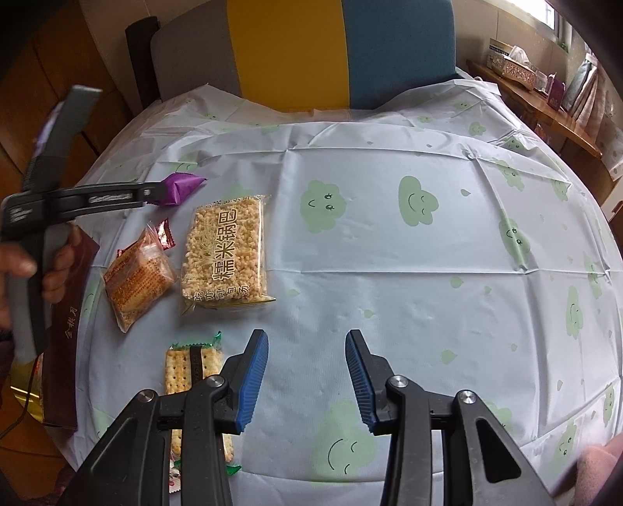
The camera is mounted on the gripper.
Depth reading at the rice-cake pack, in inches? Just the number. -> 7.5
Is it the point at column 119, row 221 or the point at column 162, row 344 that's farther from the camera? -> point at column 119, row 221
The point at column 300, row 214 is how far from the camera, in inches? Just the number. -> 8.9
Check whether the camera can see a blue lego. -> no
